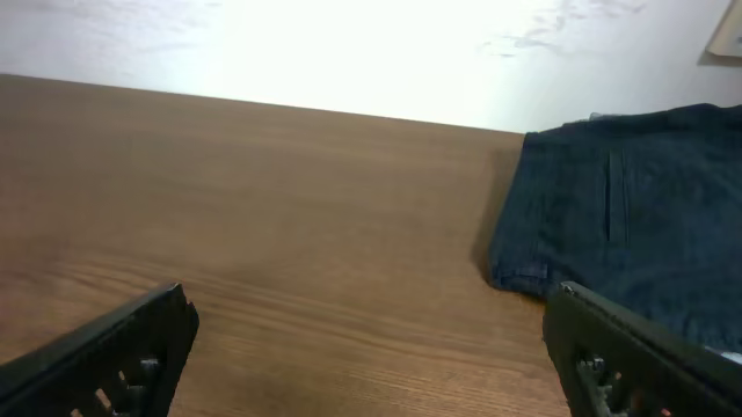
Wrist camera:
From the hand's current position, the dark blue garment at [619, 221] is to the right.
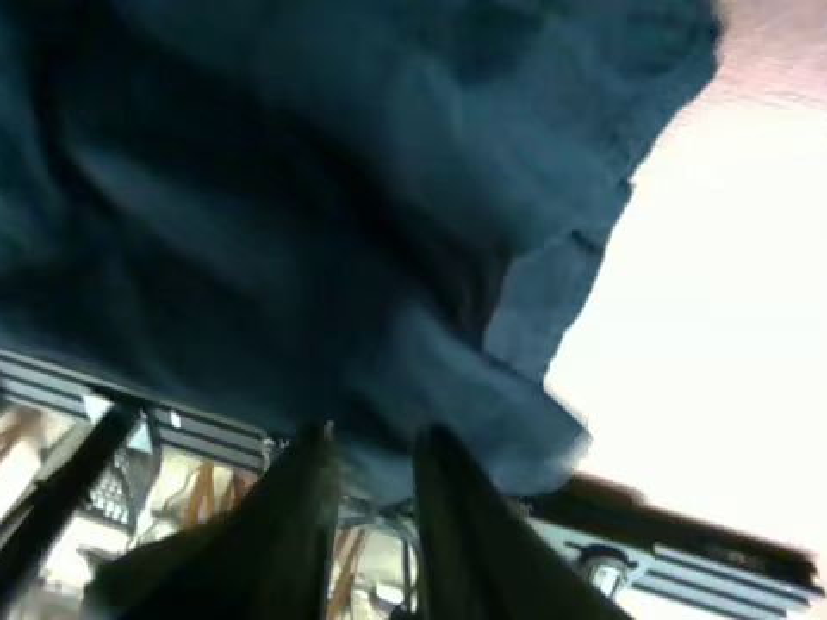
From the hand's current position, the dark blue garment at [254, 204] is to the left.
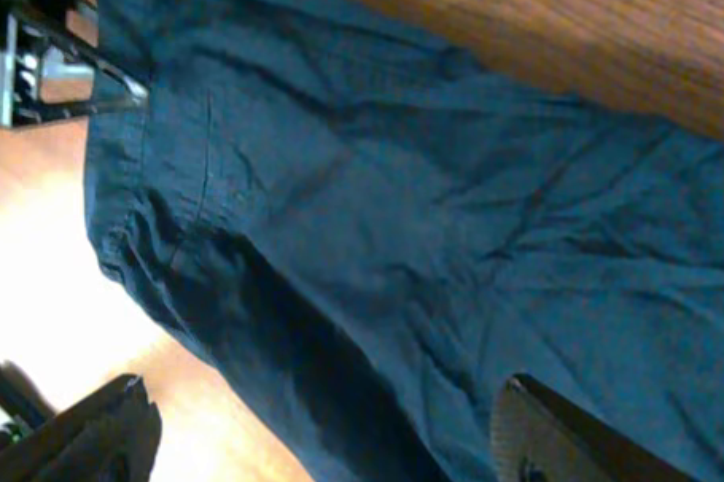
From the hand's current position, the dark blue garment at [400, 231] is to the right.
